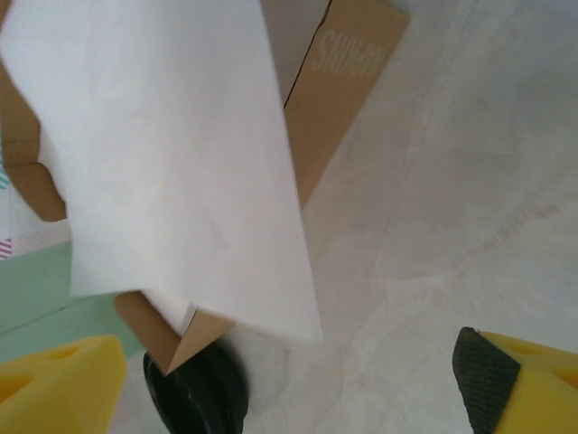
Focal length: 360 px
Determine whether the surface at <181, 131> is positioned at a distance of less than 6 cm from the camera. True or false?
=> False
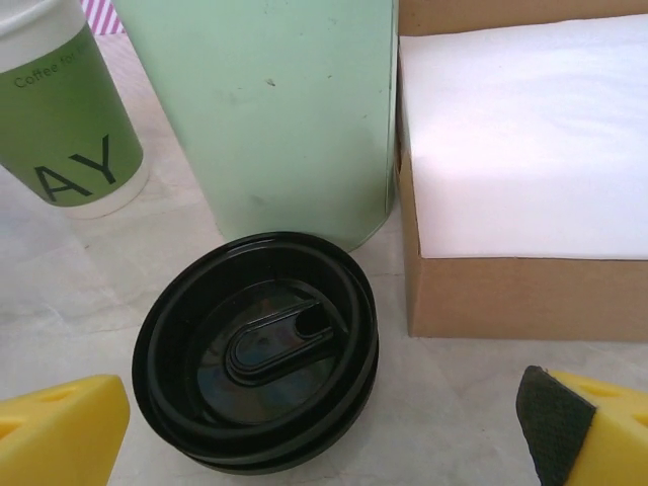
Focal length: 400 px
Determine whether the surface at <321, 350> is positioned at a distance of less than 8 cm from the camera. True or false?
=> False
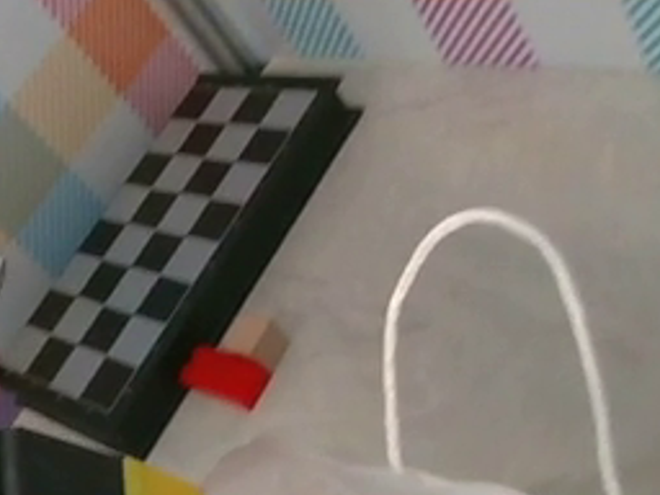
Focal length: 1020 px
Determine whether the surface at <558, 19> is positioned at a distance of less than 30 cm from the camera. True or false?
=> False
